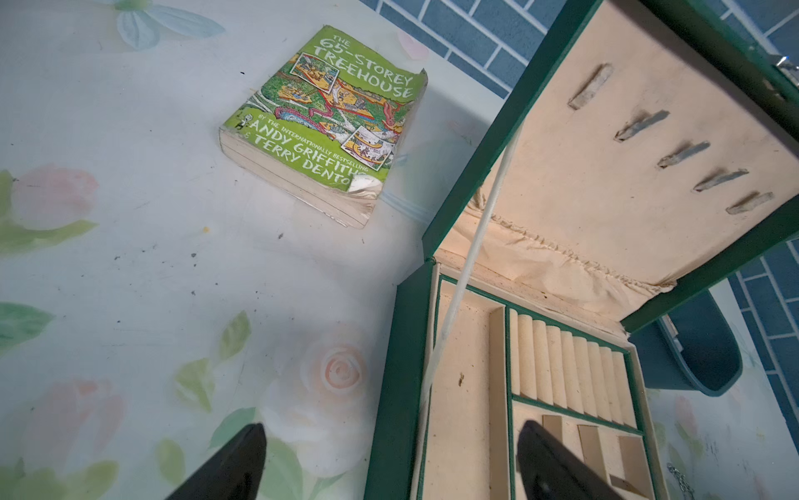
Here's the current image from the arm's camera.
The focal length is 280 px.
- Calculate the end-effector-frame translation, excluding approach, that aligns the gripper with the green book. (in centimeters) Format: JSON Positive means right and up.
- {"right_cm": -6.6, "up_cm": 7.6}
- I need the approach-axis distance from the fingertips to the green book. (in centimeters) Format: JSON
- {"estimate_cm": 20.4}
